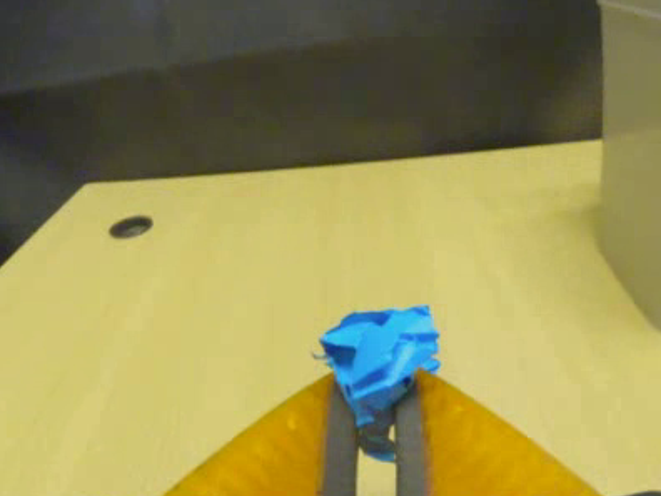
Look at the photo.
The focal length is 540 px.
distance from camera to the point at (122, 109)?
(A) 1564 millimetres
(B) 723 millimetres
(B) 723 millimetres

distance from camera to the point at (237, 263)?
(A) 806 millimetres
(B) 529 millimetres
(B) 529 millimetres

distance from camera to the point at (232, 60)?
(A) 1865 millimetres
(B) 676 millimetres
(C) 948 millimetres
(D) 1330 millimetres
(B) 676 millimetres

distance from camera to the point at (511, 491)?
(A) 87 millimetres
(B) 167 millimetres
(A) 87 millimetres

distance from camera to the point at (22, 146)?
(A) 764 millimetres
(B) 1456 millimetres
(A) 764 millimetres

distance from camera to the point at (583, 154)?
(A) 341 millimetres
(B) 638 millimetres
(B) 638 millimetres

Quick check: how far is the point at (232, 60) from the point at (22, 146)?
(A) 761 millimetres
(B) 403 millimetres
(B) 403 millimetres

